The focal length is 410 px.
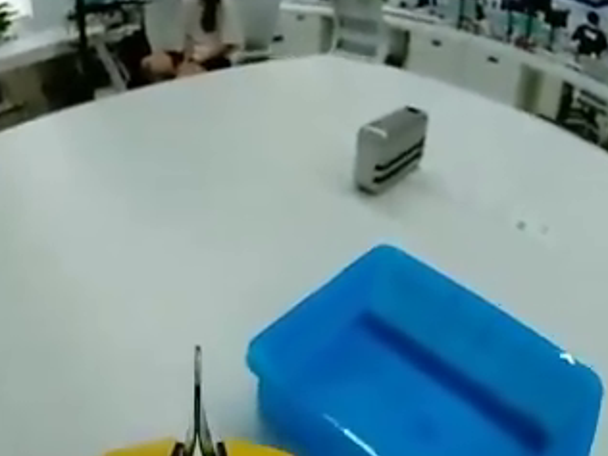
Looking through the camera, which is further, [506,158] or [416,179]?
[506,158]

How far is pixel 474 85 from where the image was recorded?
2258 millimetres

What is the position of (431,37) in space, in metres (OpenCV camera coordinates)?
(0.878, -1.182, 2.318)

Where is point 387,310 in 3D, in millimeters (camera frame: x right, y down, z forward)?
(54, 51, 252)

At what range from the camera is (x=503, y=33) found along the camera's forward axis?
4647 millimetres

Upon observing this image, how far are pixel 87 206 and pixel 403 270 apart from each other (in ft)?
0.95

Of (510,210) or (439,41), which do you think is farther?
(439,41)

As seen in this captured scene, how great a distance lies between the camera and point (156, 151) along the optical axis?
45.7 cm

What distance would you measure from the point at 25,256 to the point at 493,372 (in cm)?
35.3

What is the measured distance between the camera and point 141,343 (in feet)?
0.74

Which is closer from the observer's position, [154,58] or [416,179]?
[416,179]

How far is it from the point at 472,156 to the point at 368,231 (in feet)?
0.90

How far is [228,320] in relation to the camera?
0.25 meters

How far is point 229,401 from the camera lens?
0.667 feet

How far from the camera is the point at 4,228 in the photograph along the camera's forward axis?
0.31 metres

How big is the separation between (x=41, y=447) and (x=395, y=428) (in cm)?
18.8

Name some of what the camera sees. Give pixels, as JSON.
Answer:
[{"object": "tweezers", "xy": [197, 405]}]

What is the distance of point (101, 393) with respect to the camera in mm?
192
